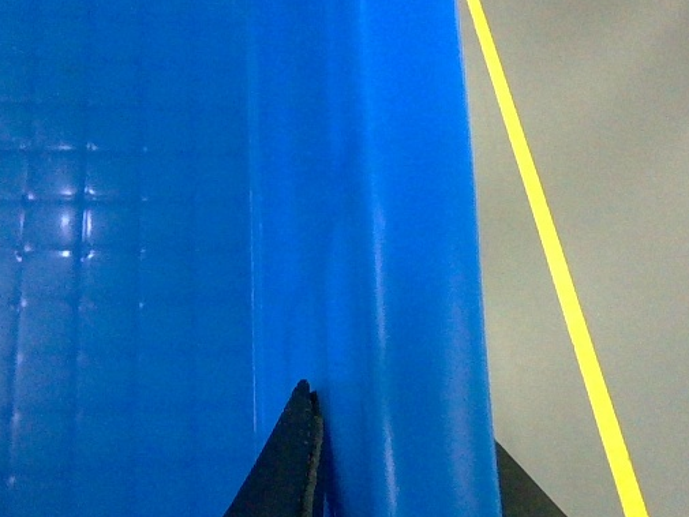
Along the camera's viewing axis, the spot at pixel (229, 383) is 21 cm out.
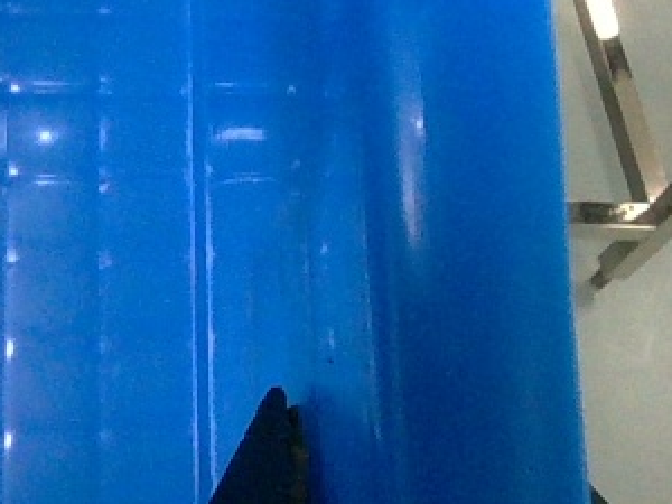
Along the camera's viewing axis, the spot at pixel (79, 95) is 22 cm out.
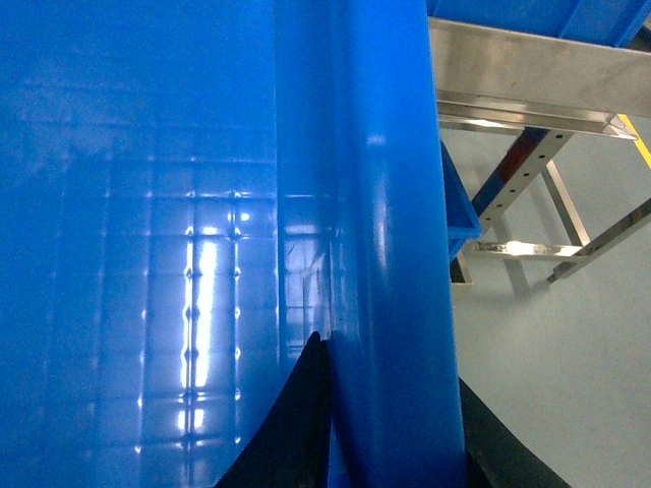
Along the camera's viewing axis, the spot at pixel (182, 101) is 23 cm out.
